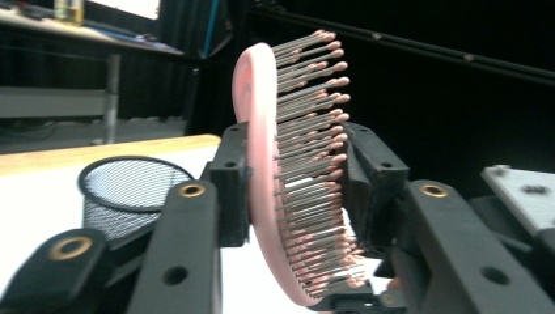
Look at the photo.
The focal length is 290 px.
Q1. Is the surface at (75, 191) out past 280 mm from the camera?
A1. yes

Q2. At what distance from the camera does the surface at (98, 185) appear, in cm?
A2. roughly 22.5 cm

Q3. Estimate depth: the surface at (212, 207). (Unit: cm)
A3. roughly 6.7 cm

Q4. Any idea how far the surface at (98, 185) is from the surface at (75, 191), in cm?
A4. roughly 16.9 cm

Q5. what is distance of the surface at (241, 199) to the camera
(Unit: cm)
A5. roughly 8.3 cm

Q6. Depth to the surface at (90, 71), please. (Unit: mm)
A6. roughly 1680 mm

